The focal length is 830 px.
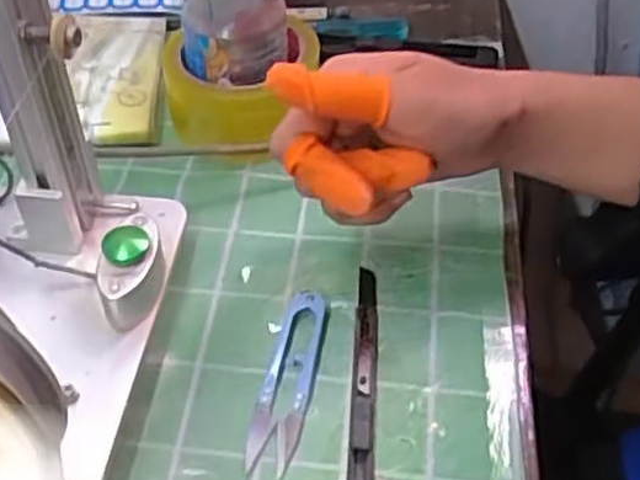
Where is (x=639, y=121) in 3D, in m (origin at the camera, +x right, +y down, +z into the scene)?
(0.156, -0.058, 0.424)

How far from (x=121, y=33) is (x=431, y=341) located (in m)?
0.324

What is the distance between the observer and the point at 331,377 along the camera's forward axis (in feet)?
1.335

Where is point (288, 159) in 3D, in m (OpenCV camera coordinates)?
(-0.015, -0.037, 0.382)

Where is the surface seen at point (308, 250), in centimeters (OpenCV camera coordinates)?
(-0.7, 0.6, 46.8)

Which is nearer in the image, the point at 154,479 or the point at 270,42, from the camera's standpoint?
the point at 154,479

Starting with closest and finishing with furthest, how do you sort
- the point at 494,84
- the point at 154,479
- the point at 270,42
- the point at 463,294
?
the point at 154,479, the point at 494,84, the point at 463,294, the point at 270,42

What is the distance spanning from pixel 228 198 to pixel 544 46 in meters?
0.359

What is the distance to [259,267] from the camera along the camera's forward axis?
1.502ft

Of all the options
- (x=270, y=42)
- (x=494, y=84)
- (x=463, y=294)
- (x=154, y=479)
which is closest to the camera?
(x=154, y=479)

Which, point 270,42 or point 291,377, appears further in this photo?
point 270,42

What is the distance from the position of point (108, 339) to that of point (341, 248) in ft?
0.460

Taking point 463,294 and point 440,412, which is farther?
point 463,294

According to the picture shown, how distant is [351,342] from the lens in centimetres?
42.1

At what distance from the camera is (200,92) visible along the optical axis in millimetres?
494

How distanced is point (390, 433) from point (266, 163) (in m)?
0.197

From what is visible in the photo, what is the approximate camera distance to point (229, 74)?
50.0cm

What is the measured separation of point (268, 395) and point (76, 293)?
11.3 cm

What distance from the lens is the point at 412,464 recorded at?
0.375m

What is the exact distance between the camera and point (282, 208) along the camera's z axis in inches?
19.40

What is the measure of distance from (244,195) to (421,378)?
15.8 centimetres

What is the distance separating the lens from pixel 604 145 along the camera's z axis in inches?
16.56

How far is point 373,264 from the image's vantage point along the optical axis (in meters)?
0.460
